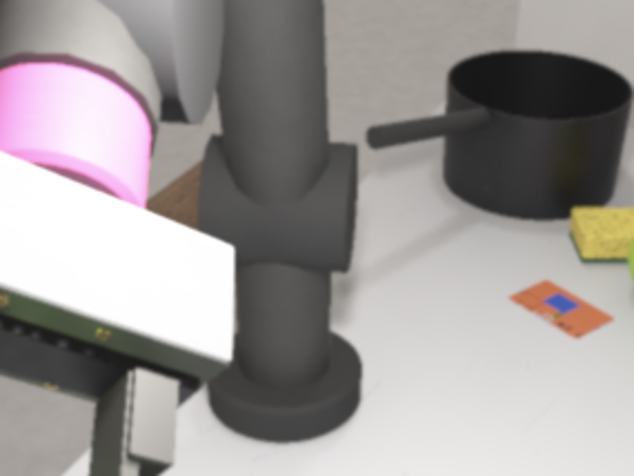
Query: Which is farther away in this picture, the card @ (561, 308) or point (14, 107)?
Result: The card @ (561, 308)
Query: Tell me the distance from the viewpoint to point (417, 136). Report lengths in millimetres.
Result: 1032 mm
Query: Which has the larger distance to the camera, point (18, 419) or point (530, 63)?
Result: Point (18, 419)
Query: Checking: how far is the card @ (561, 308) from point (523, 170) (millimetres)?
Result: 180 mm
